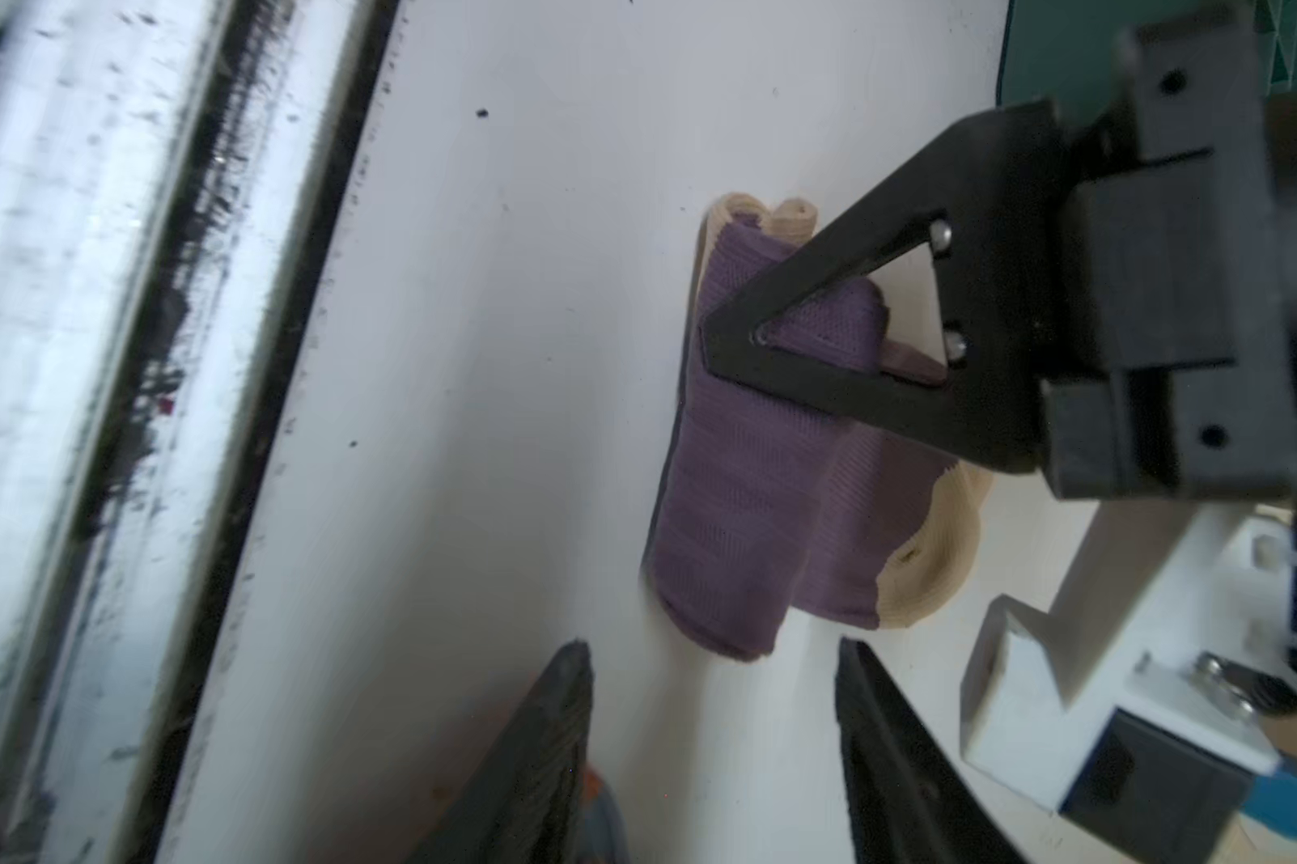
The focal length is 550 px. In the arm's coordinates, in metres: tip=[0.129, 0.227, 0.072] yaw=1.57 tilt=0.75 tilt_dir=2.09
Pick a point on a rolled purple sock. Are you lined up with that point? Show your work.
Rolled purple sock: at (758, 482)
Where the gripper would land, going straight down: (553, 546)
Error right in the image ≈ 0.042 m
Error up in the image ≈ 0.015 m
Image right, in the arm's axes = (cos(yaw), sin(yaw)) = (cos(1.57), sin(1.57)) = (0.001, 1.000)
Image up, in the arm's axes = (-sin(yaw), cos(yaw)) = (-1.000, 0.001)
Move = error right * image right + error up * image up = 0.042 * (0.001, 1.000) + 0.015 * (-1.000, 0.001) = (-0.015, 0.042) m
New position = tip + move = (0.129, 0.227) + (-0.015, 0.042) = (0.114, 0.269) m
Length of the move = sqrt((-0.015)^2 + 0.042^2) = 0.045 m
Lined up (within 0.02 m)? 0.045 >= 0.02, so no
